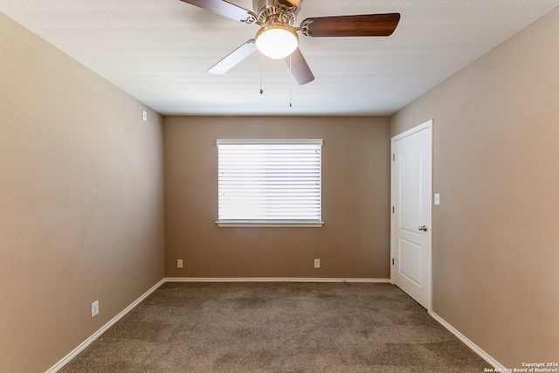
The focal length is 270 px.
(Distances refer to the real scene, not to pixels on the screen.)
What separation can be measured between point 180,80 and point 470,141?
107 inches

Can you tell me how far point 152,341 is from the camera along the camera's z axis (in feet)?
7.86

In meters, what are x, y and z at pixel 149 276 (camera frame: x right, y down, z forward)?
(-1.70, 1.18, 3.52)

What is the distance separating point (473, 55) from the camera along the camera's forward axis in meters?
2.15

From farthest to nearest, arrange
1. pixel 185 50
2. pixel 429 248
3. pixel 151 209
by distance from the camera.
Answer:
1. pixel 151 209
2. pixel 429 248
3. pixel 185 50

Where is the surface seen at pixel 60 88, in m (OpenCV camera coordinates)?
(-1.69, -0.76, 2.08)

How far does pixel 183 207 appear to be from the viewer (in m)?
3.95

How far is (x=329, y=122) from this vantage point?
3.95 m

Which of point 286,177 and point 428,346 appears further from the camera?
point 286,177

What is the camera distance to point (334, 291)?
11.8ft

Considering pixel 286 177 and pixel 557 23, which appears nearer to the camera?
pixel 557 23

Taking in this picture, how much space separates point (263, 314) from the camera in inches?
114

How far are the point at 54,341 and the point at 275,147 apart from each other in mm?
3062

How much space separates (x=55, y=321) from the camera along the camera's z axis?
6.59ft

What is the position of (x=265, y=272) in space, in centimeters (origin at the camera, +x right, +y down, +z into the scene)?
(-20, 127, 395)

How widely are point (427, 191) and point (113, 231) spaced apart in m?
3.36

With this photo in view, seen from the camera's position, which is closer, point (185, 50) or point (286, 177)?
point (185, 50)

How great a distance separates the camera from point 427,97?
2.95 m

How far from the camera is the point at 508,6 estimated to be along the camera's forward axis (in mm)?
1576

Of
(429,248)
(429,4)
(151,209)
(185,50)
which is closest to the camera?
(429,4)

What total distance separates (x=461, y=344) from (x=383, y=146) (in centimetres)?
254

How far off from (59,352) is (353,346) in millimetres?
2337

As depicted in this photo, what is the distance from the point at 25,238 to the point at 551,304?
3365 mm
